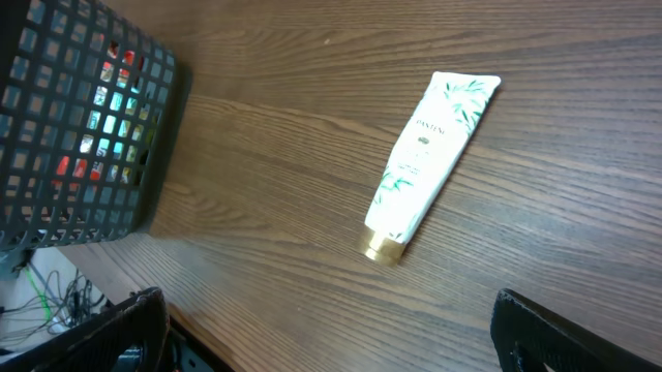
Is the tube small enough across to fit a 4.4 in opening? Reply YES or NO.
YES
How long is the tube? (in inches)
8.4 in
